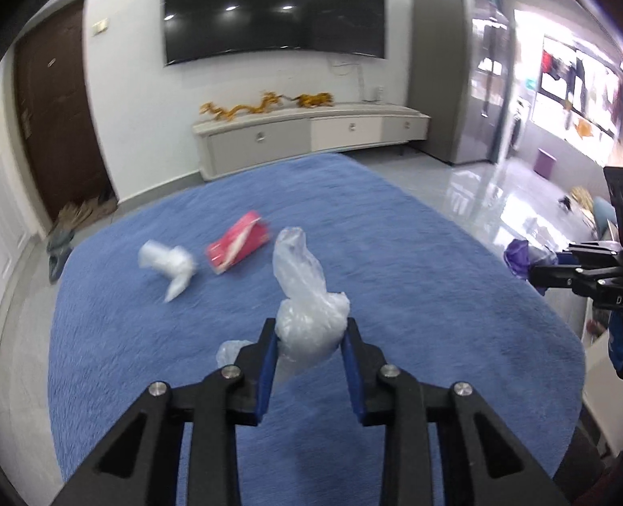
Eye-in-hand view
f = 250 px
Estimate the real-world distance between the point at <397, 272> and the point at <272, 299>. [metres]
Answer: 0.14 m
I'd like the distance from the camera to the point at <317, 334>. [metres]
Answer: 0.10 m
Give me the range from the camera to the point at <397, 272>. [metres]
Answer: 0.26 m
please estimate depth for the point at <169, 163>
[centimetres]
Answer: 128 cm
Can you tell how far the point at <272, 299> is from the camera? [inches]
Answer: 9 in
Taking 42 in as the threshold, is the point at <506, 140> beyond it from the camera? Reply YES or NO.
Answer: YES
